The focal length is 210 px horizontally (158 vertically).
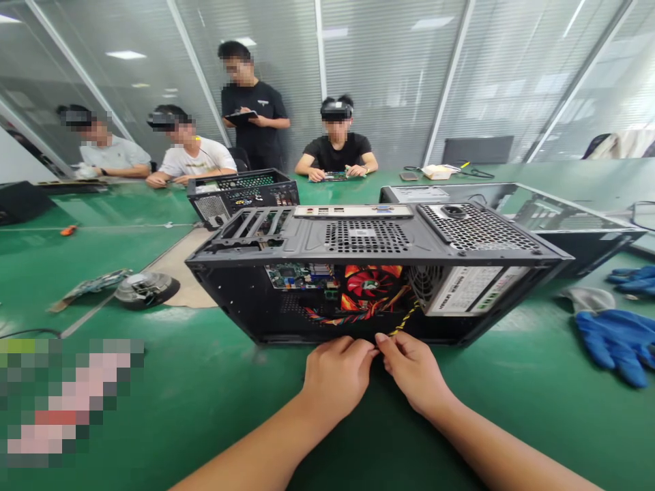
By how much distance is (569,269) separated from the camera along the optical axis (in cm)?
48.7

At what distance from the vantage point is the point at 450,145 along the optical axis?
1515 mm

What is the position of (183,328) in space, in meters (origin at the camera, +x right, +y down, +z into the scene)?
(-0.280, 0.214, 0.404)

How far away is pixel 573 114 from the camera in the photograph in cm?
295.9

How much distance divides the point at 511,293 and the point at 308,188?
3.641 feet

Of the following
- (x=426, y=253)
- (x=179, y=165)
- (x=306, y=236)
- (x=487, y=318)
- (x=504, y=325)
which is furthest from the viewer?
(x=179, y=165)

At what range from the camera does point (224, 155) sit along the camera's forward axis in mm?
1512

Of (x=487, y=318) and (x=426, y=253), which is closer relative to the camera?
(x=426, y=253)

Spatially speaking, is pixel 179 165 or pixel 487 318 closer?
pixel 487 318

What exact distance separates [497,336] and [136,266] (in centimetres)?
93.1

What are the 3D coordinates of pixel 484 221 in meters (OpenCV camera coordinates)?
(0.186, -0.038, 0.259)

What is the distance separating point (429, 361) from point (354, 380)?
0.343 ft

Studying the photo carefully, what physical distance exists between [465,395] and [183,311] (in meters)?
0.542

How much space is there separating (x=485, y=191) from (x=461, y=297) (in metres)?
0.654

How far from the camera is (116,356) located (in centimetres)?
33.9

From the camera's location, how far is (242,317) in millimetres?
324

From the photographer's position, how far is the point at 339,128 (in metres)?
1.326

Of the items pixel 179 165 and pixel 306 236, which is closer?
pixel 306 236

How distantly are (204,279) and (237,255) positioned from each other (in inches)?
2.52

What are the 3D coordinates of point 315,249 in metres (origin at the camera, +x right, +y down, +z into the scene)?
(-0.013, 0.005, 0.212)

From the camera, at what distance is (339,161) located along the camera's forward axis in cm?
155.7

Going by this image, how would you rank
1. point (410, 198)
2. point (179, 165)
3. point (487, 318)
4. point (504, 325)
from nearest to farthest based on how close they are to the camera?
point (487, 318) → point (504, 325) → point (410, 198) → point (179, 165)

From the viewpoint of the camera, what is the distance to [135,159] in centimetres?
182.1
